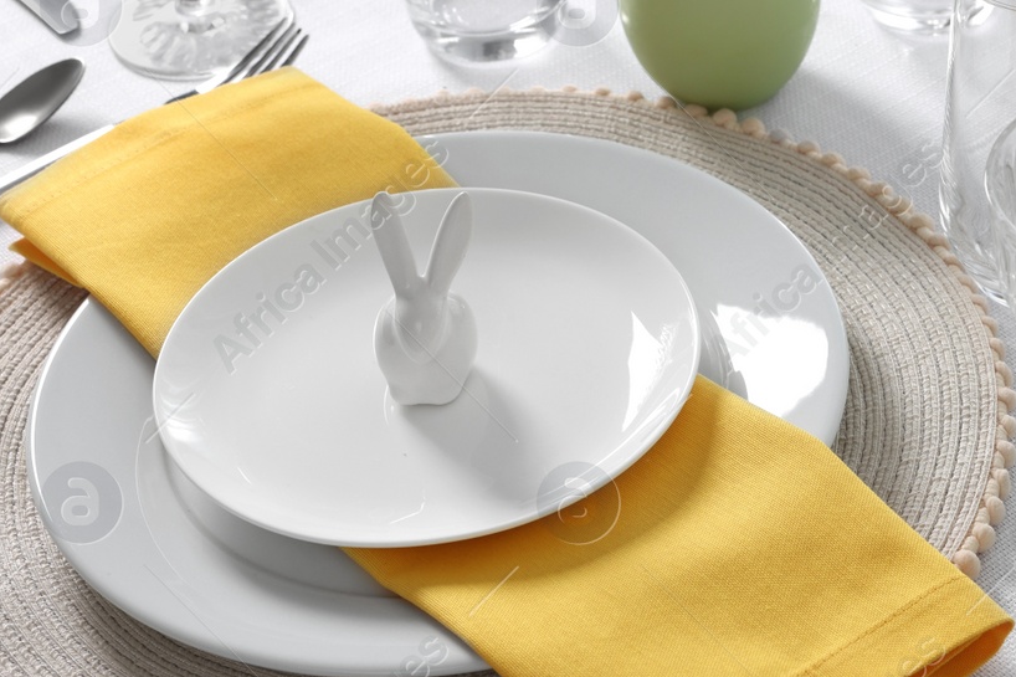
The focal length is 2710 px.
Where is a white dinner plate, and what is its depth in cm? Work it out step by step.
Pixel: (326, 585)
Edge pixels: (75, 567), (802, 245)
Span in pixels = √((802 − 75)² + (567 − 245)²) = 795 px
Physical span ≈ 25.0 cm
Depth = focal length × physical span / span in pixels = 2710 × 25.0 / 795 = 85.2 cm
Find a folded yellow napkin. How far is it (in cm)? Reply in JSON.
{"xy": [611, 586], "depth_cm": 80.0}
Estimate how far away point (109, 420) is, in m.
0.859
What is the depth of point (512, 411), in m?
0.850
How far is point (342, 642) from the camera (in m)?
0.788
